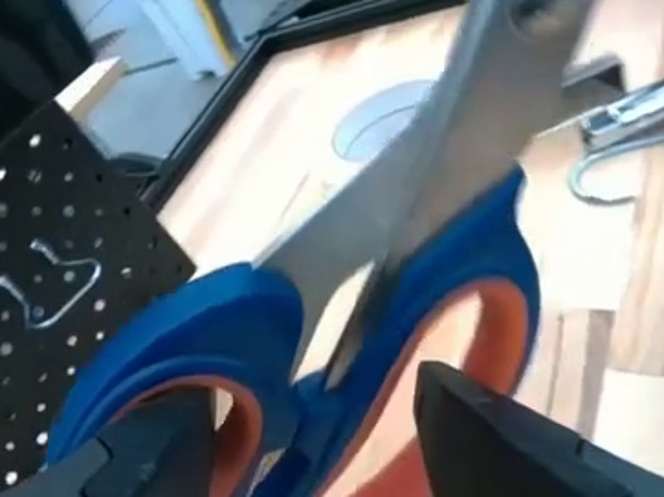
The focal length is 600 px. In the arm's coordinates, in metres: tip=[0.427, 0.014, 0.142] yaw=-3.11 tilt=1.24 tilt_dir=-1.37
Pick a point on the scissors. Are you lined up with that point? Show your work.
Scissors: pixel (417, 220)
Going straight down, the gripper lands at: (327, 393)
Offset right in the image ≈ 0.025 m
Offset up in the image ≈ 0.014 m
Image right, in the arm's axes = (cos(yaw), sin(yaw)) = (cos(-3.11), sin(-3.11)) = (-1.000, -0.032)
Image up, in the arm's axes = (-sin(yaw), cos(yaw)) = (0.032, -1.000)
Move = offset right × image right + offset up × image up = 0.025 × (-1.000, -0.032) + 0.014 × (0.032, -1.000) = (-0.025, -0.015) m
Target = tip + move = (0.427, 0.014) + (-0.025, -0.015) = (0.402, -0.001) m
Length of the move = √((-0.025)² + (-0.015)²) = 0.029 m
Lined up (within 0.02 m)? 0.029 ≥ 0.02, so no
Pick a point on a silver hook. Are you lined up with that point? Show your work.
Silver hook: pixel (33, 312)
Going straight down, the gripper lands at: (327, 393)
Offset right in the image ≈ -0.181 m
Offset up in the image ≈ 0.160 m
Image right, in the arm's axes = (cos(yaw), sin(yaw)) = (cos(-3.11), sin(-3.11)) = (-1.000, -0.032)
Image up, in the arm's axes = (-sin(yaw), cos(yaw)) = (0.032, -1.000)
Move = offset right × image right + offset up × image up = -0.181 × (-1.000, -0.032) + 0.160 × (0.032, -1.000) = (0.186, -0.154) m
Target = tip + move = (0.427, 0.014) + (0.186, -0.154) = (0.613, -0.140) m
Length of the move = √(0.186² + (-0.154)²) = 0.241 m
Lined up (within 0.02 m)? 0.241 ≥ 0.02, so no
